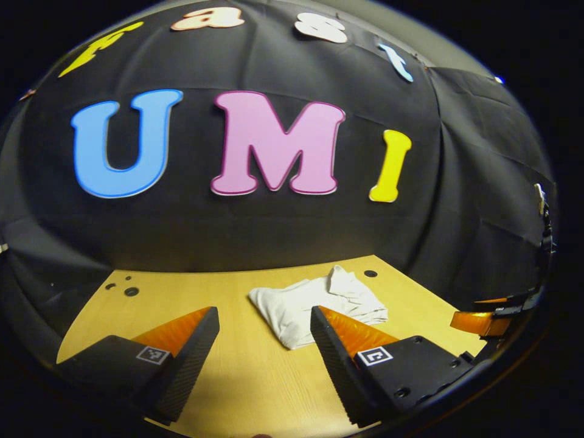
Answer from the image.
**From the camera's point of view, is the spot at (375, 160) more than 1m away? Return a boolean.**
False

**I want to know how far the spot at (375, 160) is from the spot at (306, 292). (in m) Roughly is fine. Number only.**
0.48

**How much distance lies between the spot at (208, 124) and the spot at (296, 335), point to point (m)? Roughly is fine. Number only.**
0.57

